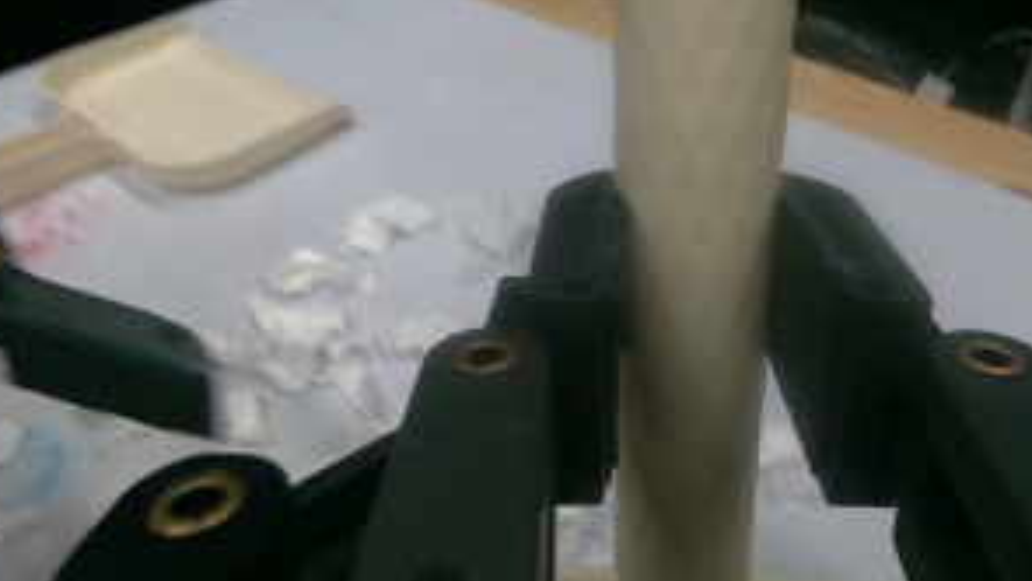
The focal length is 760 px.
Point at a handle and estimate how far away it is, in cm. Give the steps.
Location: (54, 155)
Edge pixels: (32, 135), (54, 187)
Span in the image = sqrt((54 - 32)^2 + (187 - 135)^2) = 56 px
Actual span: about 2.8 cm
Depth = focal length * actual span / span in the image = 760 * 2.8 / 56 = 38.0 cm
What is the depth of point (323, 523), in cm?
6.6
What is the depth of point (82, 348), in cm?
12.8
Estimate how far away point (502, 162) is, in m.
0.409
